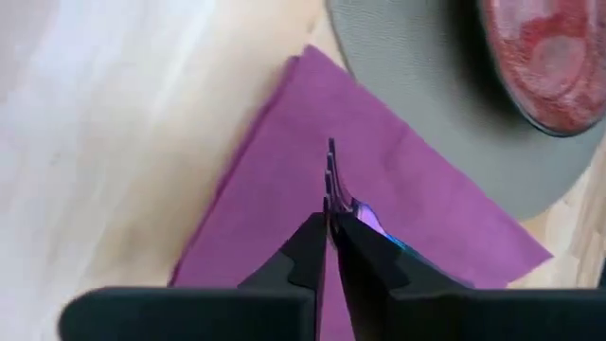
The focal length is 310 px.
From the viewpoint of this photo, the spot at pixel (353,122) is 0.169 metres away.
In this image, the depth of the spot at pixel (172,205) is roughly 0.129 metres.
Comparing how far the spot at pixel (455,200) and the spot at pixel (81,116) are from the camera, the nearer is the spot at pixel (81,116).
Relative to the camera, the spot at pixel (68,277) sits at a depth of 0.113 metres.
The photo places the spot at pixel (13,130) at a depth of 0.103 metres.
